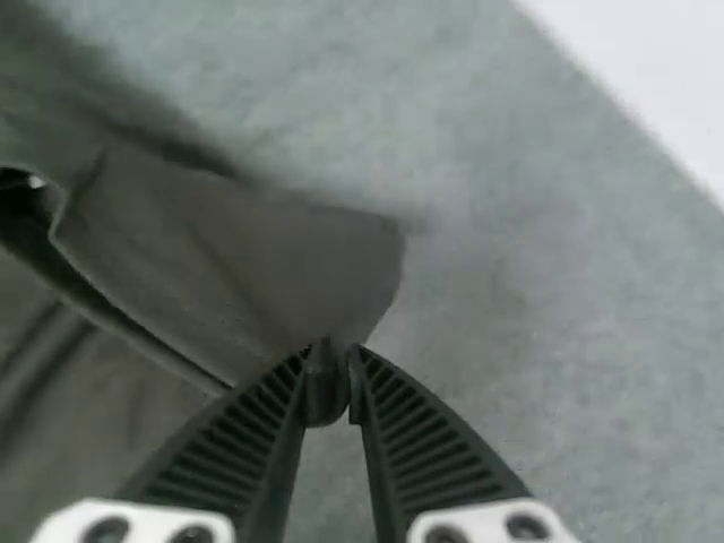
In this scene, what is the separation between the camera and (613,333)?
1.042 ft

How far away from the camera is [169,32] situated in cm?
22.8

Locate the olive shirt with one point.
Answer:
[226,272]

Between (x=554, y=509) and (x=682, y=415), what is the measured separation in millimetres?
112

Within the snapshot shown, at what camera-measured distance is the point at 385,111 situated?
10.39 inches

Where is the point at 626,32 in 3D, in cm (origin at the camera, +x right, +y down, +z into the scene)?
(14.2, -13.5, 28.7)

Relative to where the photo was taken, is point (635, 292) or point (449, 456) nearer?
point (449, 456)

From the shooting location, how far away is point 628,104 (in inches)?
12.60

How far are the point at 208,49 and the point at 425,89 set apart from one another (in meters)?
0.110

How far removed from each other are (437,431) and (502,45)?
0.255 m

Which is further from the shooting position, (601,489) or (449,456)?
(601,489)

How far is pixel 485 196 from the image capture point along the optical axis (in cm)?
28.5

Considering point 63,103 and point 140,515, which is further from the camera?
point 63,103

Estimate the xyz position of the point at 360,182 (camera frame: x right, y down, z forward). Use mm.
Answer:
(-7, -46, 260)

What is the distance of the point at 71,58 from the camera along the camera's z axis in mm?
213

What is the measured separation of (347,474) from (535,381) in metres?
0.121

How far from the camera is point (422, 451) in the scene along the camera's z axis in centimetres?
9.4

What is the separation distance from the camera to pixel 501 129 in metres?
0.289
